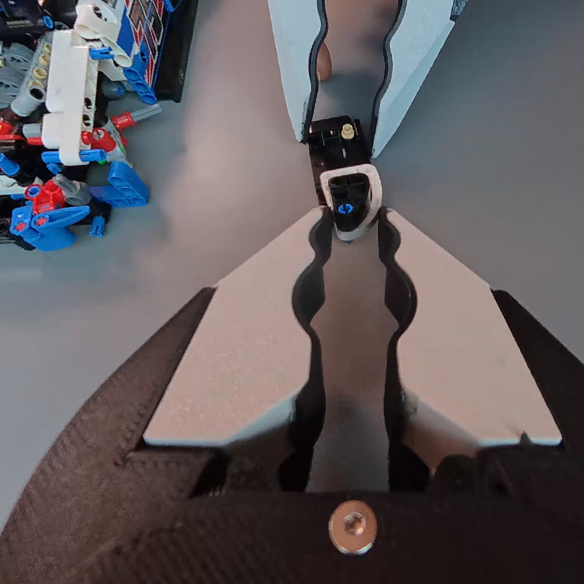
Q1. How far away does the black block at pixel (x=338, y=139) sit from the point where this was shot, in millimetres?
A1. about 184 mm

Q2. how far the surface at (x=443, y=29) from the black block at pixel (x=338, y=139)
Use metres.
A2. about 0.064 m

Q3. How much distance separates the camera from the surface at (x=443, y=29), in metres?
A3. about 0.143 m

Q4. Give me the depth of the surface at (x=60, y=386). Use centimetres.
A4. about 17.9 cm

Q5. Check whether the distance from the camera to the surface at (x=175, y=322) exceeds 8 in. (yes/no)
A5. no

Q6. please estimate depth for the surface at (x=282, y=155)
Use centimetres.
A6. about 19.7 cm

